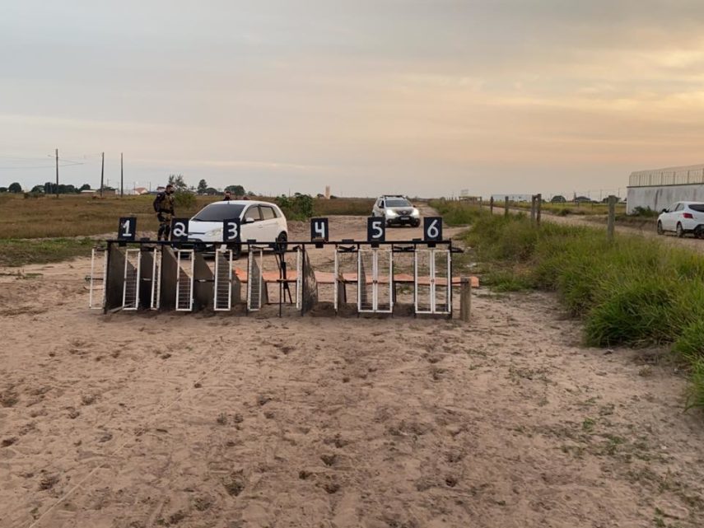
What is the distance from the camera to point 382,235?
9.21 meters

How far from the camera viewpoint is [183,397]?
18.4 feet

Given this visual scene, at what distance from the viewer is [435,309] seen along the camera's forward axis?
960 cm

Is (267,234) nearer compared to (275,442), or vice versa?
(275,442)

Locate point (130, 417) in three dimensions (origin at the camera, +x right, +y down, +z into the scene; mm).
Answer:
(-1674, 1158, 5147)

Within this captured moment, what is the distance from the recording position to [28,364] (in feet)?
21.7

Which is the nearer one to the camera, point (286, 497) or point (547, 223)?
point (286, 497)

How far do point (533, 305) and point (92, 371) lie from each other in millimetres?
6560

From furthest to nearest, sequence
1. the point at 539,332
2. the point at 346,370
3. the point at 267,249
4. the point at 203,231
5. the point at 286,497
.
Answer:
the point at 203,231, the point at 267,249, the point at 539,332, the point at 346,370, the point at 286,497

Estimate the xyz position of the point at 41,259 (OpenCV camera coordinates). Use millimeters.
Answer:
(-7157, -95, 15581)

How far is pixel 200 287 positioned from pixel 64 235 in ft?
48.6

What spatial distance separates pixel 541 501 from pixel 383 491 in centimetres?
87

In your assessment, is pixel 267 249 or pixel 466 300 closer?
pixel 466 300

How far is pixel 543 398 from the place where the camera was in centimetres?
578

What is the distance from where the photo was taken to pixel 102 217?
35.0 meters

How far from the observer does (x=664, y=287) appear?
7782mm

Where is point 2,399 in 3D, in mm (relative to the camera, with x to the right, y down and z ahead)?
(-2852, 1111, 5502)

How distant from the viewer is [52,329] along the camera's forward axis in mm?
8270

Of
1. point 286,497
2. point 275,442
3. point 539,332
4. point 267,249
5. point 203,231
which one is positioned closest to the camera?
point 286,497

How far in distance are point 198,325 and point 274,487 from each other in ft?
16.0

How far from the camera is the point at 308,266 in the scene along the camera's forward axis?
9598 millimetres

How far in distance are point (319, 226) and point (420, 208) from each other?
54.9 m

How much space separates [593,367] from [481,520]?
353 centimetres
